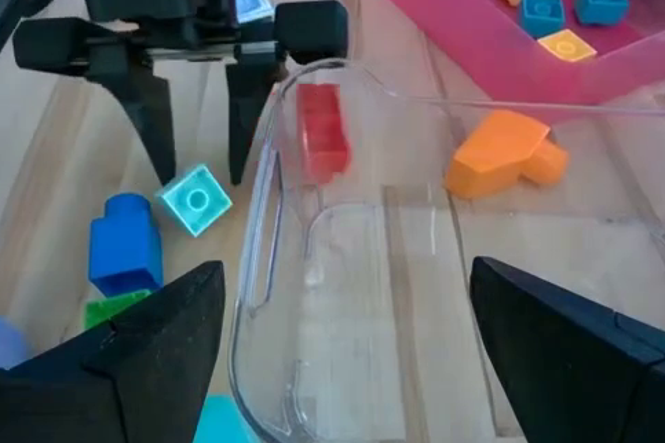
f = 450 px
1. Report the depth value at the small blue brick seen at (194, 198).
Its depth is about 26.9 centimeters.
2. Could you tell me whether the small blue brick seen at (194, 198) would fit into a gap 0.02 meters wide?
no
